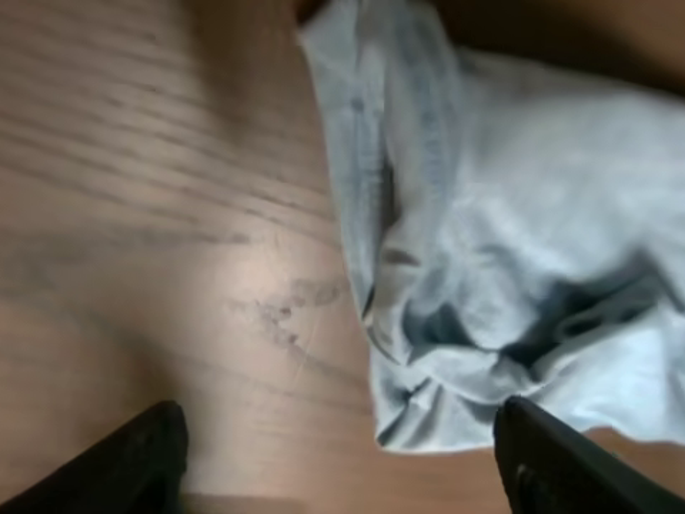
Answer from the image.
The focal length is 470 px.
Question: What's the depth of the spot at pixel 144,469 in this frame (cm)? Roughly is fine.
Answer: 8 cm

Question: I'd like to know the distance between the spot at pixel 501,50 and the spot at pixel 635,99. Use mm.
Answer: 47 mm

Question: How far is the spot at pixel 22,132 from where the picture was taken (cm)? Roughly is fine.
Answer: 13 cm

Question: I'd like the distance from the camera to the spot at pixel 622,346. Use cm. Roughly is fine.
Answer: 19 cm

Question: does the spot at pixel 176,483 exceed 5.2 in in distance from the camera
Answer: no

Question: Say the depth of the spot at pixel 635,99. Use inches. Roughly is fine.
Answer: 6 in

